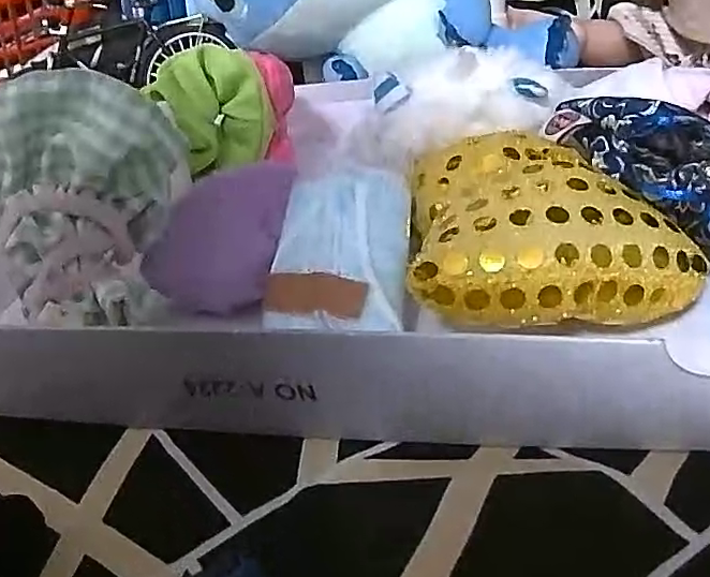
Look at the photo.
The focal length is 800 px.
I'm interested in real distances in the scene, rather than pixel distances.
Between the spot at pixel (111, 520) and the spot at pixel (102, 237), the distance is 0.086 meters.
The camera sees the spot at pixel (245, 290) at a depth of 0.249 meters.
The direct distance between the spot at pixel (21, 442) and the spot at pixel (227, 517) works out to 0.084 meters.
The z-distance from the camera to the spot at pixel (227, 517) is 0.183 meters.
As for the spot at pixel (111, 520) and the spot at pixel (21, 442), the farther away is the spot at pixel (21, 442).
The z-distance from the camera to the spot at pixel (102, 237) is 0.236 meters.
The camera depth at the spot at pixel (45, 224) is 0.224 meters.
